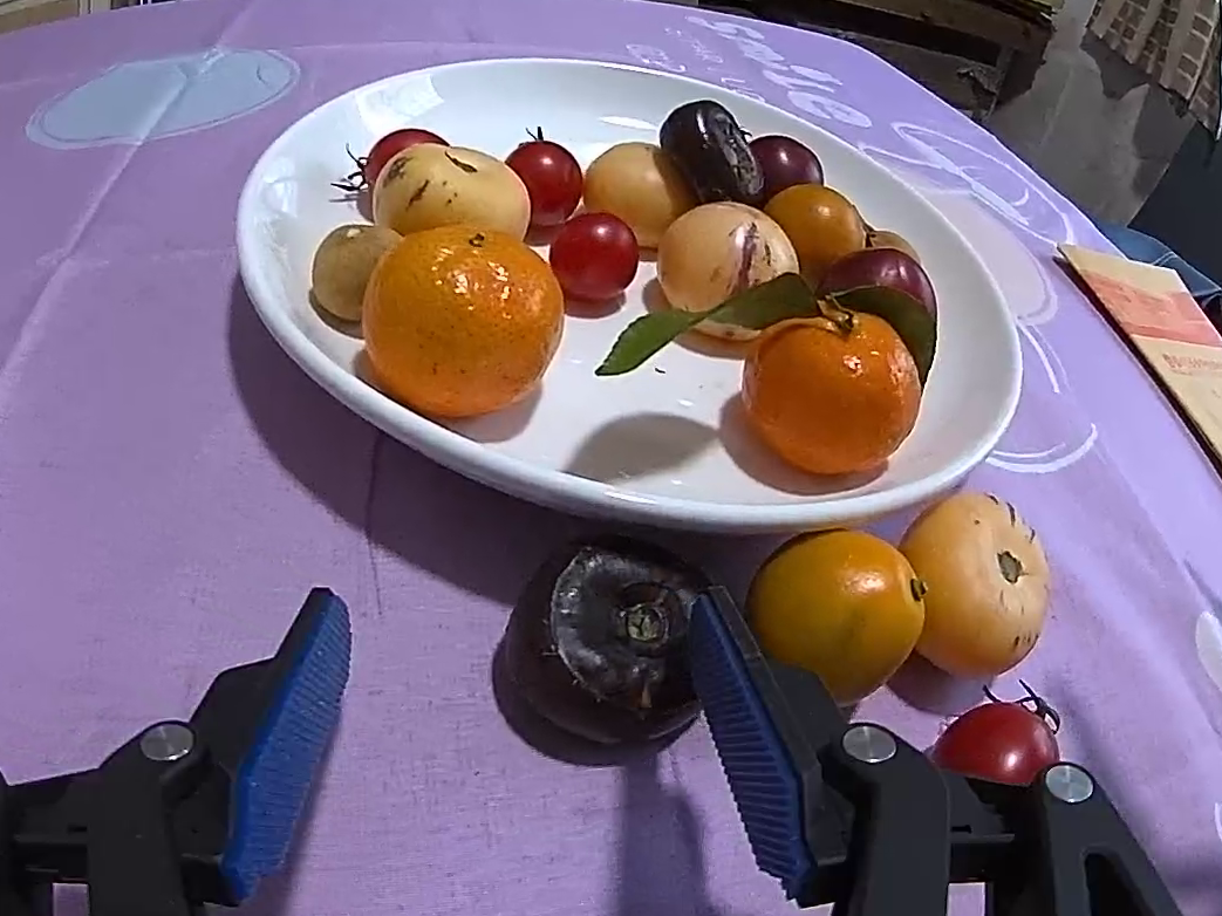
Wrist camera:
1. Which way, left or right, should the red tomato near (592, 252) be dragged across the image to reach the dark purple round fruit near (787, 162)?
right
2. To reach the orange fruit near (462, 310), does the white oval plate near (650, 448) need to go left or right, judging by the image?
left
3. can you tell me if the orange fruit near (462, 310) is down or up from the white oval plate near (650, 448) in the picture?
up
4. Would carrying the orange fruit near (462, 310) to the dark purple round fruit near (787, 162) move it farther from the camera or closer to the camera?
farther
